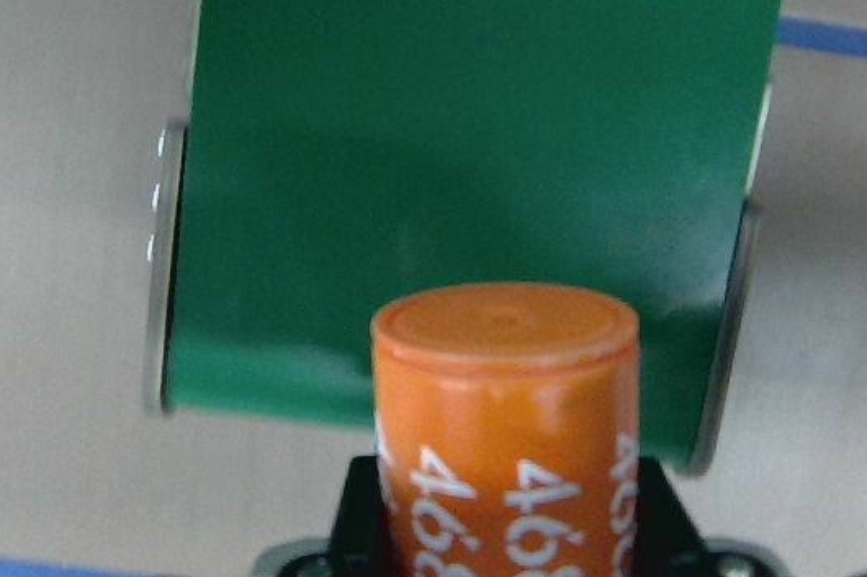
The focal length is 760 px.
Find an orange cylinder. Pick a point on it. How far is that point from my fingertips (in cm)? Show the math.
Where the fingertips would meet: pixel (511, 492), depth ≈ 16.0 cm
Orange cylinder: pixel (507, 380), depth ≈ 11.2 cm
Forward = object depth - fingertip depth = 11.2 - 16.0 = -4.8 cm
Right of the fingertips ≈ -0.4 cm
Down from the fingertips ≈ -3.4 cm
Distance = √(forward² + right² + down²) = √((-4.8)² + (-0.4)² + (-3.4)²) = 5.9 cm
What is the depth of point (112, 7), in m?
0.262
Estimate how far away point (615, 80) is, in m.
0.198
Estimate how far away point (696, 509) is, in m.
0.292
